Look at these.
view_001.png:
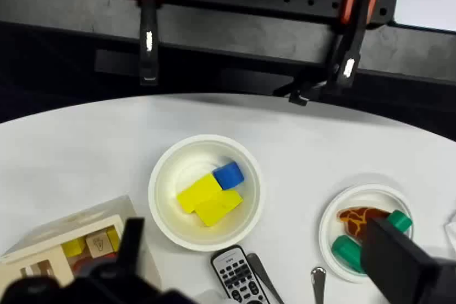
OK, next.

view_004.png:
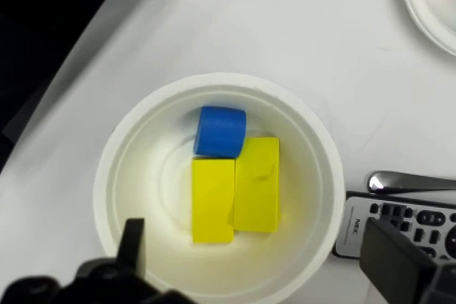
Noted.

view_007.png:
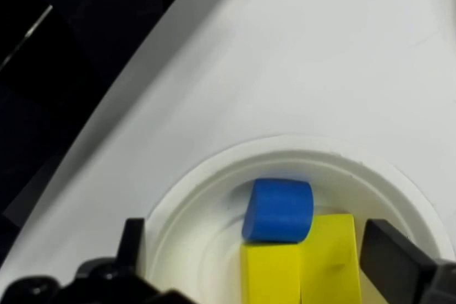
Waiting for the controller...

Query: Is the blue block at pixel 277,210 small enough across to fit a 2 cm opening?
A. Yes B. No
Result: B
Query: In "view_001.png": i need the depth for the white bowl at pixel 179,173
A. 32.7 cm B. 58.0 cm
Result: B
